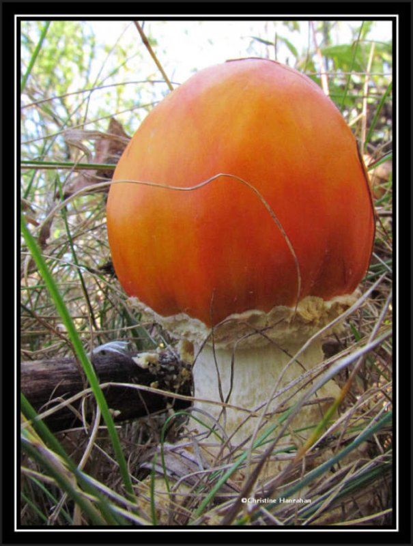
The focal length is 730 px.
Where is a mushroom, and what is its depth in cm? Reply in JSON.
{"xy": [244, 235], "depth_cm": 18.4}
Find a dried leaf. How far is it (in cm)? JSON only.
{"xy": [100, 155], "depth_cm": 30.8}
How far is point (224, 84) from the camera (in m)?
0.196
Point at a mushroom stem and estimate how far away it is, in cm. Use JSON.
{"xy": [257, 391], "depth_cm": 20.7}
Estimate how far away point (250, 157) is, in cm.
18.5
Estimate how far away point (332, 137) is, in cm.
19.5
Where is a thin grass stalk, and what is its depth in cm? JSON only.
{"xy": [80, 355], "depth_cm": 16.1}
